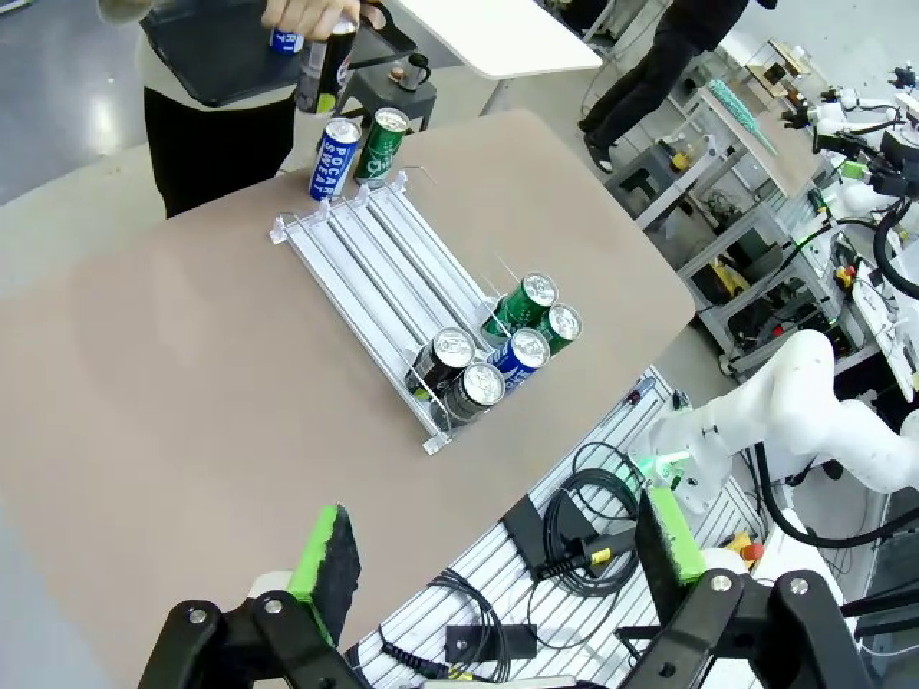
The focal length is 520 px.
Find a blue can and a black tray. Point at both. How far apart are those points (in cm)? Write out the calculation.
Blue can: at (524, 352), depth ≈ 60.4 cm
Black tray: at (211, 42), depth ≈ 59.4 cm
Gap in the image plane ≈ 61.9 cm
Depth gap = 60.4 - 59.4 = 1.0 cm
Total distance = √(gap in the image plane² + depth gap²) = √(61.9² + 1.0²) = 61.9 cm
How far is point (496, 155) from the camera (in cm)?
96.2
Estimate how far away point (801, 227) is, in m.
1.978
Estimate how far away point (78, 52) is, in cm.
167.1
